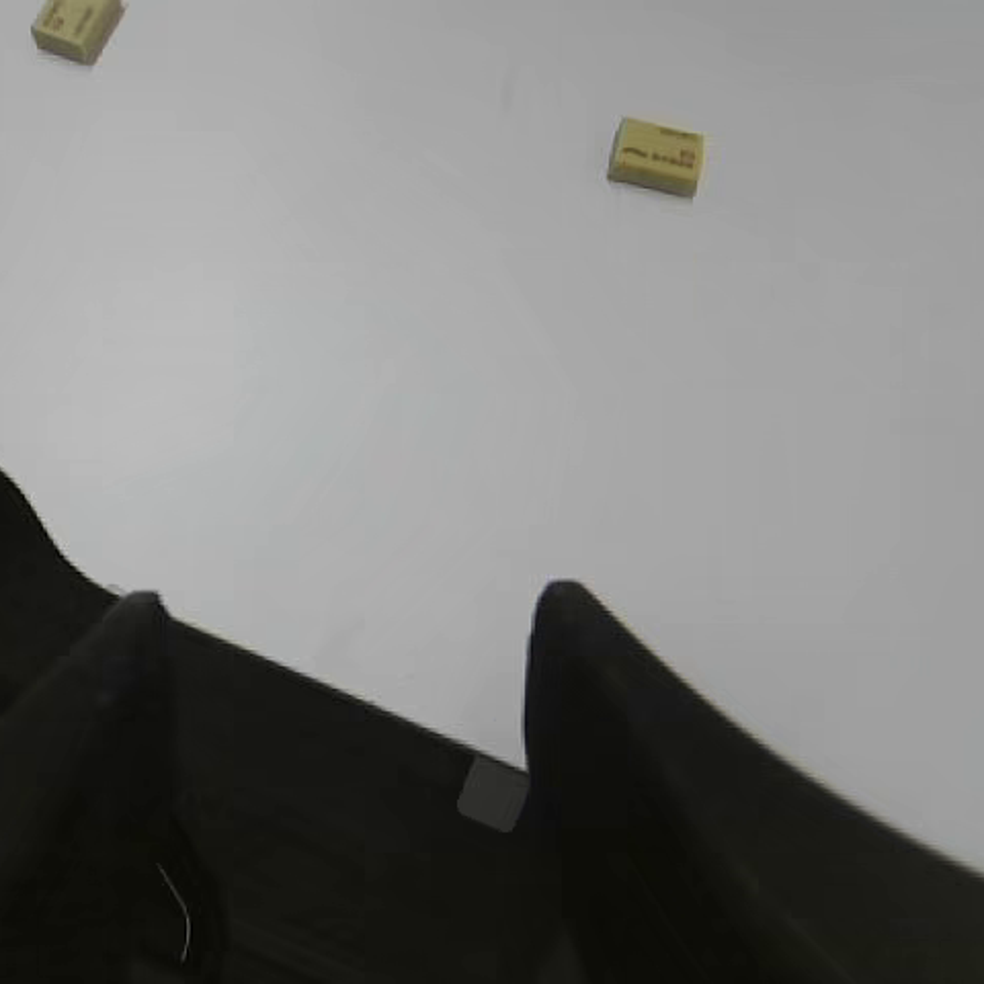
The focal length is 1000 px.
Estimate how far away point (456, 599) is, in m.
0.33
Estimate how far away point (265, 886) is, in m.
0.95
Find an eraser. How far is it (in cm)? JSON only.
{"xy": [654, 154], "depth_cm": 37.5}
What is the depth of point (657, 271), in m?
0.37
